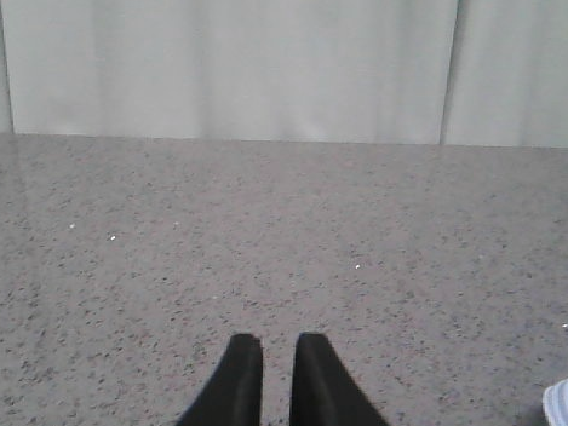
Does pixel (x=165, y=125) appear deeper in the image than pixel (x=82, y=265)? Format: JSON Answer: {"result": true}
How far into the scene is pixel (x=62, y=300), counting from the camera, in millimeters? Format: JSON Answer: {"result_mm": 345}
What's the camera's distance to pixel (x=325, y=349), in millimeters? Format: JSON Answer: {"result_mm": 107}
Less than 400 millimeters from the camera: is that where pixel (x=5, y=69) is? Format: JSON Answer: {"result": false}
